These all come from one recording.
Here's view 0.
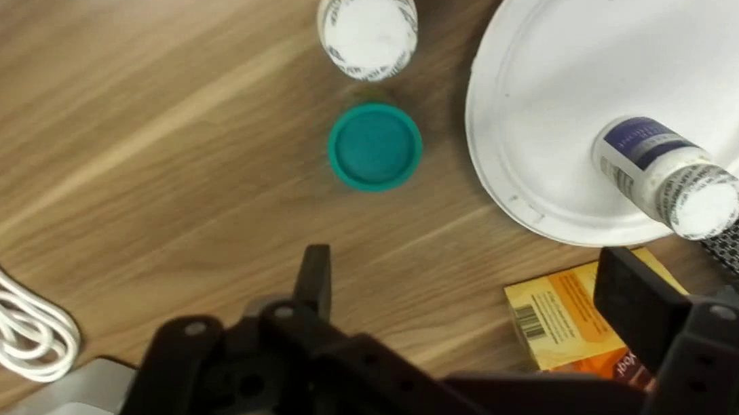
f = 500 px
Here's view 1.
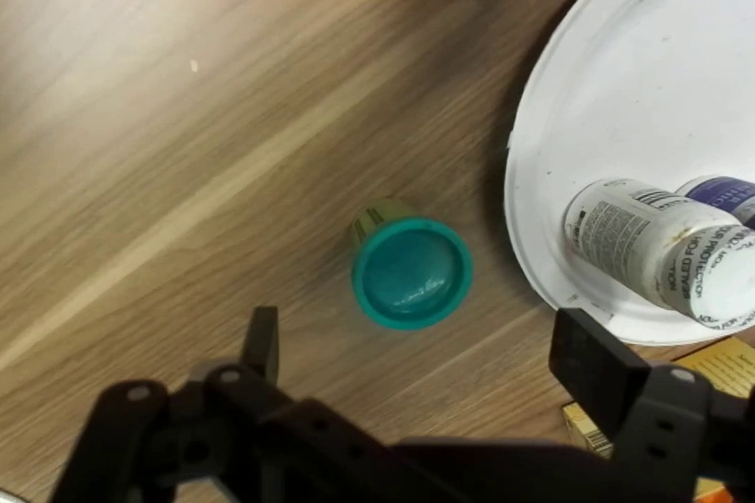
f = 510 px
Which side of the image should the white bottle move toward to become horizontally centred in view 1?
left

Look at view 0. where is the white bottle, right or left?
right

